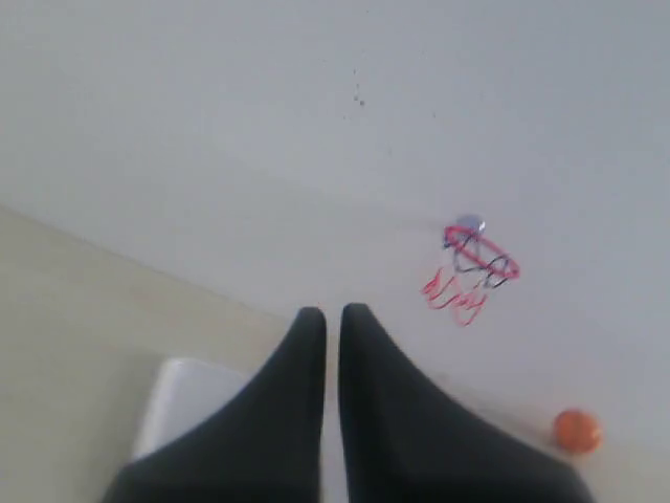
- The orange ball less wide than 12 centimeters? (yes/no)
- yes
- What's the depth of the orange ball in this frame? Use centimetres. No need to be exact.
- approximately 73 centimeters
